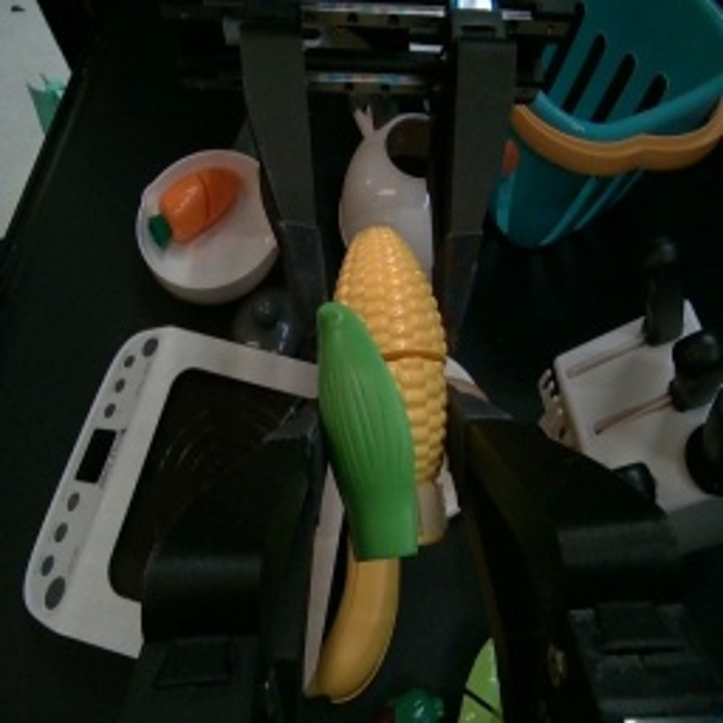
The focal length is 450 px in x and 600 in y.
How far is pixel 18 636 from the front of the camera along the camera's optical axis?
25.6 centimetres

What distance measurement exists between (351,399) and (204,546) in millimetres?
51

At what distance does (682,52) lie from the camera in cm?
31.6

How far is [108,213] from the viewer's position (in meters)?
0.386

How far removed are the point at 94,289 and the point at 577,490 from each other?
14.88 inches

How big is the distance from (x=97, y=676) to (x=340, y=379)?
9.31 inches

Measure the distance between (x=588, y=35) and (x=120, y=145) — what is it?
16.96 inches

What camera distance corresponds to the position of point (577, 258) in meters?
0.377

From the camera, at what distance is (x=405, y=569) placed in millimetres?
283

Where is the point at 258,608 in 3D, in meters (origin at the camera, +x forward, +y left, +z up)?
(0.070, 0.017, -0.030)

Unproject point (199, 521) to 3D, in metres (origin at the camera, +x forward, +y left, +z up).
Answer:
(0.080, 0.030, -0.022)

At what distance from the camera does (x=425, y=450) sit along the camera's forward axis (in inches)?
4.84

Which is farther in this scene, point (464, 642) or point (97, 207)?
point (97, 207)

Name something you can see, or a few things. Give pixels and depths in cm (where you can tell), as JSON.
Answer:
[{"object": "white dish", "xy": [232, 258], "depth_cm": 35.2}, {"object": "corn", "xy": [382, 362]}]

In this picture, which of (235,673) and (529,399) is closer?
(235,673)

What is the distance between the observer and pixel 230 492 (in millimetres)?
89

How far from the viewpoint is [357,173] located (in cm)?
32.5

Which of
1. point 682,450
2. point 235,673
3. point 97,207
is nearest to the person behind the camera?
point 235,673
